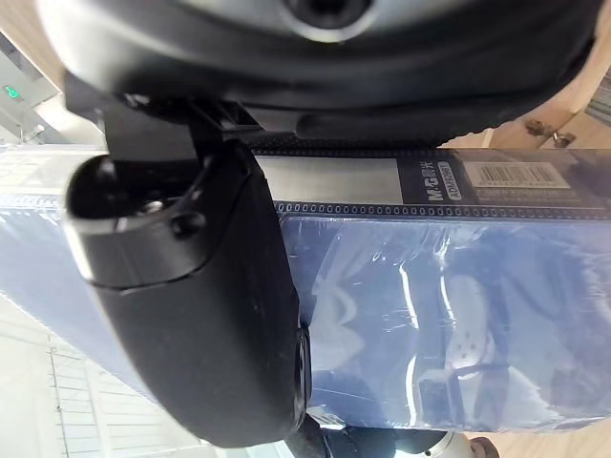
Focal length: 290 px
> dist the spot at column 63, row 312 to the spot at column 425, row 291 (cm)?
Estimated: 16.6 cm.
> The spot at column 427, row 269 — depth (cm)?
Somewhere near 9.3 cm.
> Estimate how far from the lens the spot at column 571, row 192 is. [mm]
88 mm, roughly.
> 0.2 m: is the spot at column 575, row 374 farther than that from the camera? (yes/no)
no
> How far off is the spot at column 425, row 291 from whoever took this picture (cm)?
Close to 9.9 cm.
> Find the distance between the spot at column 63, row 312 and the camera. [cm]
The depth is 14.1 cm.
